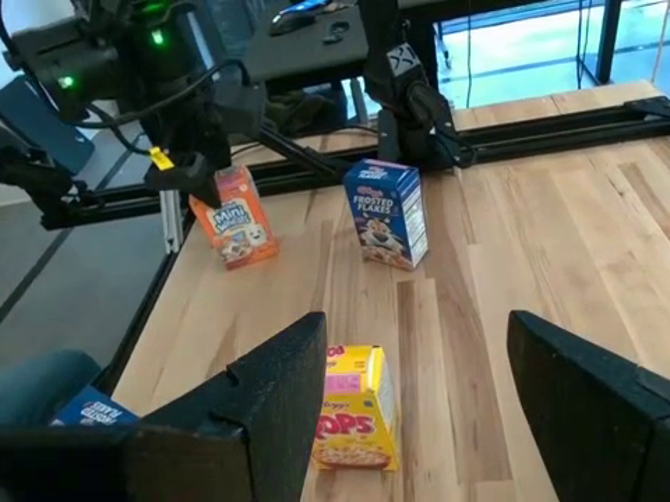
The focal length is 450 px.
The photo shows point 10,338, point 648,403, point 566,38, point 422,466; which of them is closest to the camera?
point 648,403

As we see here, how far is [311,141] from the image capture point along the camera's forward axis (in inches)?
33.18

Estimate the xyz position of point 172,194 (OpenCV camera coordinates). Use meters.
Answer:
(-0.241, -0.085, 0.703)

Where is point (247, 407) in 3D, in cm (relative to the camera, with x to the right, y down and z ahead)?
(-1.2, 2.2, 6.4)

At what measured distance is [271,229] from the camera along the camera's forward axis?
2.213ft

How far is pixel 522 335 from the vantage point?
0.092 metres

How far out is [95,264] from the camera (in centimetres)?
236.1

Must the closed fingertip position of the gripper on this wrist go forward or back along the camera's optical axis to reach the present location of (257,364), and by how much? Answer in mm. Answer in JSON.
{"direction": "back", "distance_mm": 29}

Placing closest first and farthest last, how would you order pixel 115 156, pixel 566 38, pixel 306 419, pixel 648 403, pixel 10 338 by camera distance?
pixel 648 403
pixel 306 419
pixel 10 338
pixel 566 38
pixel 115 156

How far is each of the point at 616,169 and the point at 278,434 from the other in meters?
0.659

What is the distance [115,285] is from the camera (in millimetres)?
2188

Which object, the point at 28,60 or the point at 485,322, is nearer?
the point at 28,60

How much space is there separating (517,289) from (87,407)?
1.341ft

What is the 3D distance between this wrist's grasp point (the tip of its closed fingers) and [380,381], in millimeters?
219

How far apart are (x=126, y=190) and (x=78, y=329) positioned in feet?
4.780

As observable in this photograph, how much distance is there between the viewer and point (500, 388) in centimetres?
40.2

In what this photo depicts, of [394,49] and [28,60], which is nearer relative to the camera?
[28,60]

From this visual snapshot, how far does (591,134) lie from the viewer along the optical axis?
0.633 meters

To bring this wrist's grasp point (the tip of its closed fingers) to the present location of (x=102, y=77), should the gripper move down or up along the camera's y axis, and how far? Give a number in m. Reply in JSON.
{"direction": "up", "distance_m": 0.171}

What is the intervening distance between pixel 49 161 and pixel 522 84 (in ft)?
8.361

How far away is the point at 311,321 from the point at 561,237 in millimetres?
501

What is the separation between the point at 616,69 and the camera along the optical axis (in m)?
2.485

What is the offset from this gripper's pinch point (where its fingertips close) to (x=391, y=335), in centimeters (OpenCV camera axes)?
(4.0, 7.1, 37.1)

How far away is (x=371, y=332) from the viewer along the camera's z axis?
48.9 centimetres

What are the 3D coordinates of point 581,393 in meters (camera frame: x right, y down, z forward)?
(0.040, 0.023, 0.069)

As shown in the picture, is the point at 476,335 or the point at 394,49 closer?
the point at 476,335

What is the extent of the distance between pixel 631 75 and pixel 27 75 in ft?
9.467
